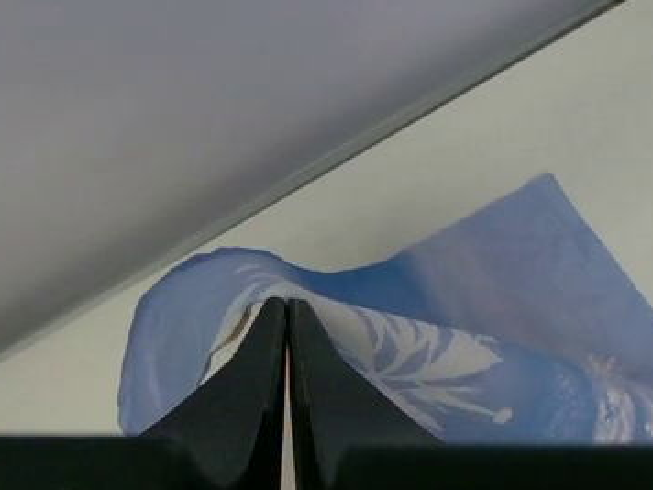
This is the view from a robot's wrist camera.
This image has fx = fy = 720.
the point at (565, 241) observed depth - 57.3 centimeters
the point at (343, 188) observed depth - 59.3 centimeters
the point at (107, 338) observed depth - 54.7 centimeters
the point at (584, 485) observed depth - 3.4 centimeters
